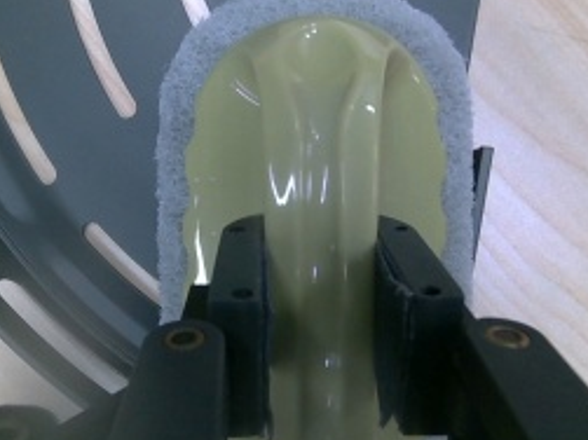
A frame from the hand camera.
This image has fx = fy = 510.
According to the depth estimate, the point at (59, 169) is 19 cm from the camera.
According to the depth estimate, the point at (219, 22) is 11 cm from the camera.
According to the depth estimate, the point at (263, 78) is 9 cm from the camera.
